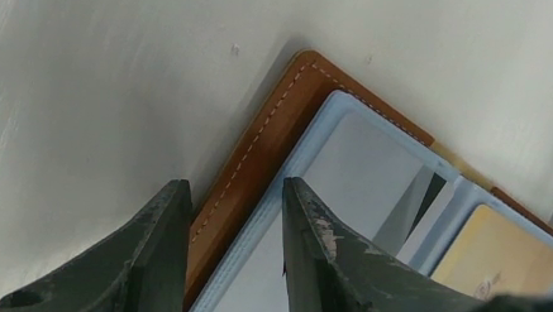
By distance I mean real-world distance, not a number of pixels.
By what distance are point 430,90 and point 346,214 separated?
0.155 feet

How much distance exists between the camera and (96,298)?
0.234 ft

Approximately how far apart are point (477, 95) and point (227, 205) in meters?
0.092

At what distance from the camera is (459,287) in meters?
0.189

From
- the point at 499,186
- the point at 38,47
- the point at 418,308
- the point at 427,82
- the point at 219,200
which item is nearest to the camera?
the point at 418,308

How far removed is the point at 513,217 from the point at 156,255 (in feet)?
0.454

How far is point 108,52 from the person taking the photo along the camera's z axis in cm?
12.5

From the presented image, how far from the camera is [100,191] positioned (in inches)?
5.31

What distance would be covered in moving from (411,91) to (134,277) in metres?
0.113

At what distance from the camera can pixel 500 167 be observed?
196mm

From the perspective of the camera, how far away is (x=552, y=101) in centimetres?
19.7

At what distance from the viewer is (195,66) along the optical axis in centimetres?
13.5

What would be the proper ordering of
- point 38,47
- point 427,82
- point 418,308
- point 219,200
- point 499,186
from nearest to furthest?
point 418,308
point 38,47
point 219,200
point 427,82
point 499,186

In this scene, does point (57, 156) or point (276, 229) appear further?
point (276, 229)

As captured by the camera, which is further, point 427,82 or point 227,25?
point 427,82

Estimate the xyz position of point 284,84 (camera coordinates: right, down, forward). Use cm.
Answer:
(0.2, -1.9, 14.6)

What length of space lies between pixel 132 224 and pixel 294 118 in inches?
2.27

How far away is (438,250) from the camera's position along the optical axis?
0.181 m

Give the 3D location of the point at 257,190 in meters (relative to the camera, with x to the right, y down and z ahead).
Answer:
(-0.005, 0.009, 0.149)

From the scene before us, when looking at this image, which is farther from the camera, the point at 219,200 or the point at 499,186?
the point at 499,186

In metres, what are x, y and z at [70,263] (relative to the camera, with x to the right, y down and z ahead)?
(-0.034, 0.018, 0.089)

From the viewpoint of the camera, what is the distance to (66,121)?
0.126 metres
